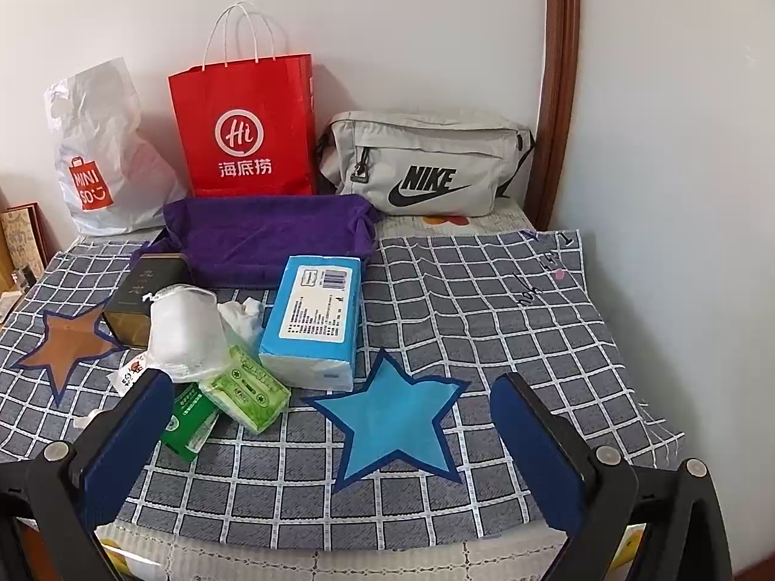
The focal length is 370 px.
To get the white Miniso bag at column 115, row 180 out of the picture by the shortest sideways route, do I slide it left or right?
left
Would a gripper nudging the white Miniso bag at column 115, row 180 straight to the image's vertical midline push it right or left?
right
